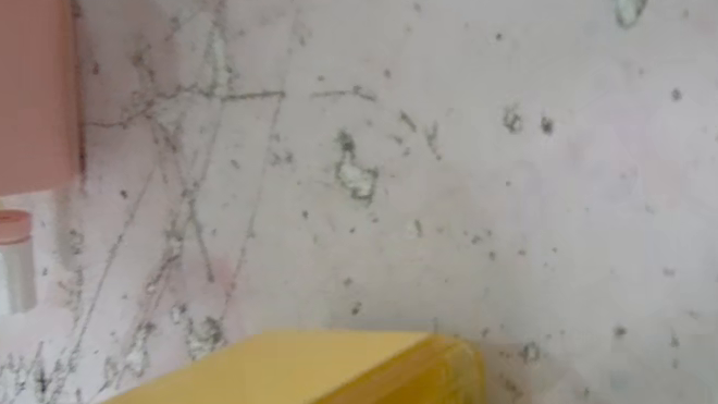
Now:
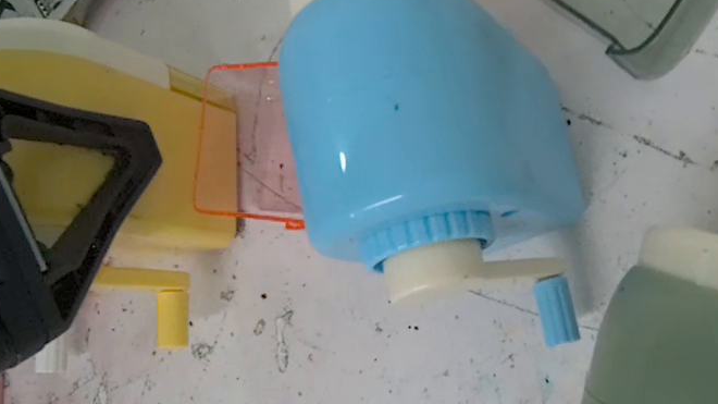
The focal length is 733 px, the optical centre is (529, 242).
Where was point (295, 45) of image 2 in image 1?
out of view
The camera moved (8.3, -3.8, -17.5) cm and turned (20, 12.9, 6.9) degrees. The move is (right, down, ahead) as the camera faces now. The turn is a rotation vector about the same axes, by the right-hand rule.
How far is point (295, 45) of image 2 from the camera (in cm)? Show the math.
Same point in image 1: out of view, so can't triangulate
Depth by eye ≈ 18.4 cm
